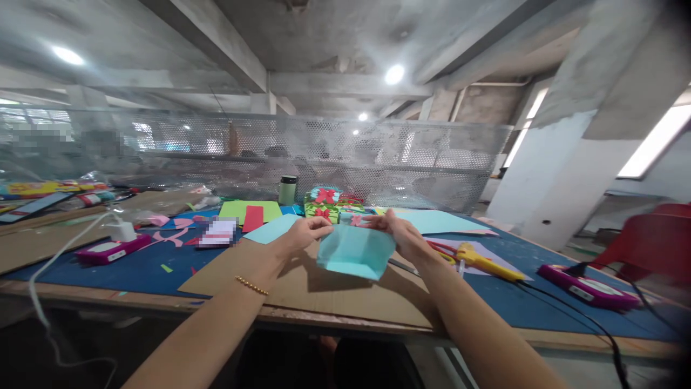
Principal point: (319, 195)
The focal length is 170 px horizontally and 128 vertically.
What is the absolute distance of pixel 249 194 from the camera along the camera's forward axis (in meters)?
0.879

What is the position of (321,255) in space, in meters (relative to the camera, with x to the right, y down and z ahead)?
(0.004, 0.156, 0.331)

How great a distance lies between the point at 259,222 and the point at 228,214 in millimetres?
130

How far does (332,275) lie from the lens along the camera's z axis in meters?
0.342

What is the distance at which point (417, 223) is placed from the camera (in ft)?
2.098

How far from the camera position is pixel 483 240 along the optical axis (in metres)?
0.540

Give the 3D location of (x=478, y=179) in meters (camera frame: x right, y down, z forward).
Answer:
(0.707, -0.093, 0.744)

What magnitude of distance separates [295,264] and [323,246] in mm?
89

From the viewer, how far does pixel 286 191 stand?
727mm

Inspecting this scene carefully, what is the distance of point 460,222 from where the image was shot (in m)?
0.649

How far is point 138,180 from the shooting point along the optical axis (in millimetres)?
1158

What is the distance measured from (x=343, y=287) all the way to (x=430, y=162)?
72.8cm

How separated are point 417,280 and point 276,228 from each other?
394 millimetres

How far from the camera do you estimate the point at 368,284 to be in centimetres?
31.7

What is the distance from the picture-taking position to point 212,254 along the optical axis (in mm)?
400

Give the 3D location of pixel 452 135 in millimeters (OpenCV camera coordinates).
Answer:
(529, -314, 664)
